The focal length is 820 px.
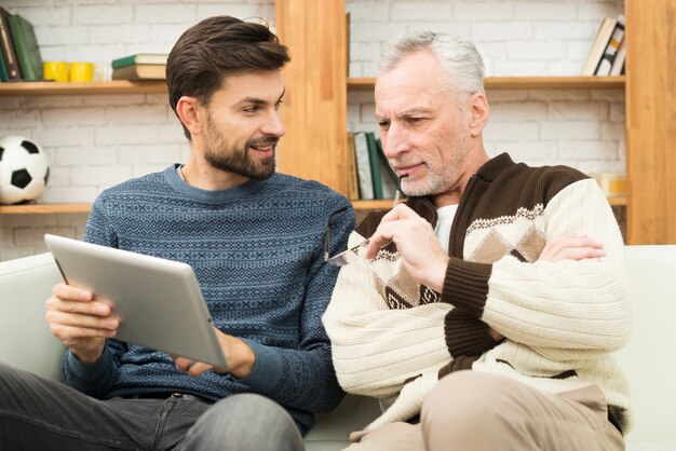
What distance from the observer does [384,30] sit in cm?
337

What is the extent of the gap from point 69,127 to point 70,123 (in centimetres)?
2

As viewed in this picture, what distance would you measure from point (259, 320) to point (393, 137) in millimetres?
470

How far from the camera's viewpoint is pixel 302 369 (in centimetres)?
161

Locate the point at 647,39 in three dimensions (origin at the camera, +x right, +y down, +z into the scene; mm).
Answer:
(1146, -690, 3039)

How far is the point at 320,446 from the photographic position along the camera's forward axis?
170 cm

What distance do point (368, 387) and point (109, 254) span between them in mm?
541

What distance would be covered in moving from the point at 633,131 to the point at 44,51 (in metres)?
2.35

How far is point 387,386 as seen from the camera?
59.5 inches

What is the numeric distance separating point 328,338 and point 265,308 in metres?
0.15

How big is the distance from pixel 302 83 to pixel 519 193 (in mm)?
1567

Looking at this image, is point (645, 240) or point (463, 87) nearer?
point (463, 87)

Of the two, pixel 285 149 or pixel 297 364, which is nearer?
pixel 297 364

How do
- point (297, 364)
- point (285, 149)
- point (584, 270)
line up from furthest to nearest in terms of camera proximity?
point (285, 149), point (297, 364), point (584, 270)

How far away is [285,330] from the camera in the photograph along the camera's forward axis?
1.73 m

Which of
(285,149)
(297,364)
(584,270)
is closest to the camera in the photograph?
(584,270)

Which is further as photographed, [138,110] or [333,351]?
[138,110]

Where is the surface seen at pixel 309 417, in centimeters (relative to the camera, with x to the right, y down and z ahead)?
(-6, 40, 171)

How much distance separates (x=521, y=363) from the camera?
4.65 ft

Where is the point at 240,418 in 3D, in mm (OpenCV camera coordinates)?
(-133, 263, 1119)

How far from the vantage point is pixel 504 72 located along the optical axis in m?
3.39

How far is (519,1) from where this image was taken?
11.1 ft

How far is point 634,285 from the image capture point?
1738 mm
